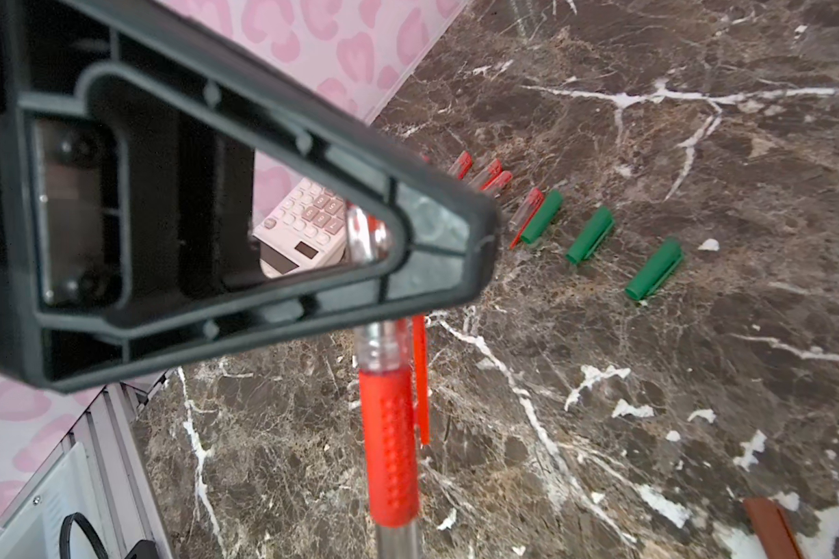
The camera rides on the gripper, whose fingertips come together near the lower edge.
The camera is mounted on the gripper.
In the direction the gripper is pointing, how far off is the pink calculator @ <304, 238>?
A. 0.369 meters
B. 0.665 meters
A.
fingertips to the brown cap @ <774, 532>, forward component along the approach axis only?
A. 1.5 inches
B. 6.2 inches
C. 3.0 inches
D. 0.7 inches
C.
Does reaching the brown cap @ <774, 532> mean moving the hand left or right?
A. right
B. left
A.
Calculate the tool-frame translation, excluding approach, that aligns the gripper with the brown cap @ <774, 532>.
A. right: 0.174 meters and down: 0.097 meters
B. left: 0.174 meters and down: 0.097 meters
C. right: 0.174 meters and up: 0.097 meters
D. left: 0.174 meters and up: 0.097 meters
A.
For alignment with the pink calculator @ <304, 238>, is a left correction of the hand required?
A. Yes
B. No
A.
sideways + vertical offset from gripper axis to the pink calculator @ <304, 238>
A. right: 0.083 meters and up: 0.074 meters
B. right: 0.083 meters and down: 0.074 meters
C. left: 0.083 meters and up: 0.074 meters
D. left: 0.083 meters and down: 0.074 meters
D.
